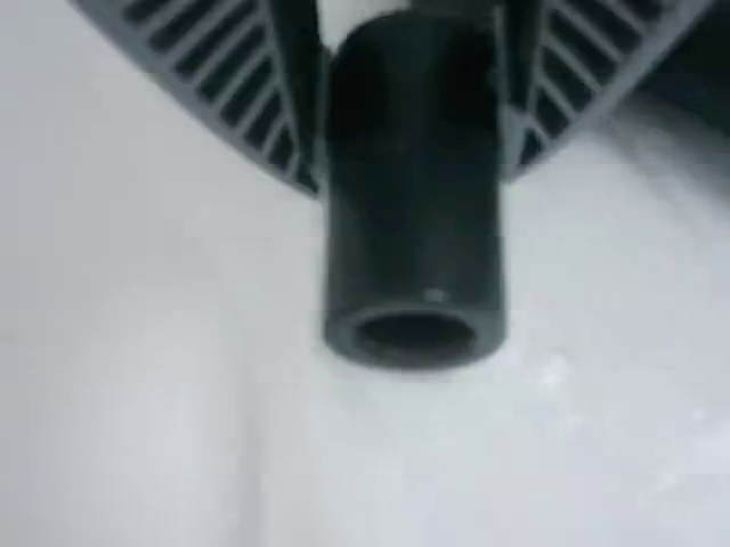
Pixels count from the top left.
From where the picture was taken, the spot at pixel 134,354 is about 0.151 m away.
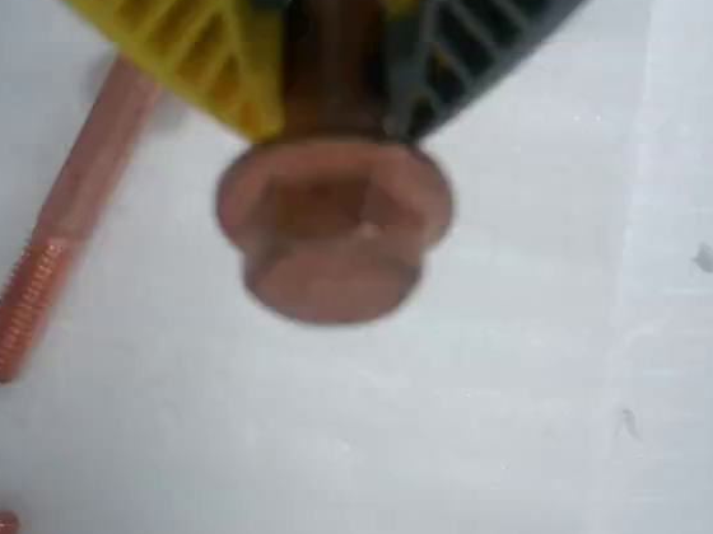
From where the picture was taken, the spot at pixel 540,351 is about 0.219 m away.
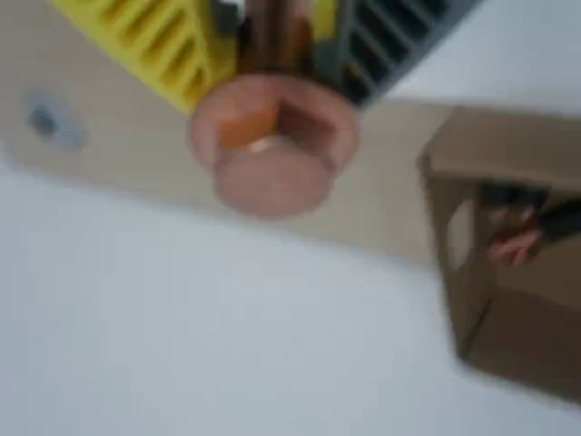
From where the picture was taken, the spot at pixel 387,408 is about 0.403 m away.
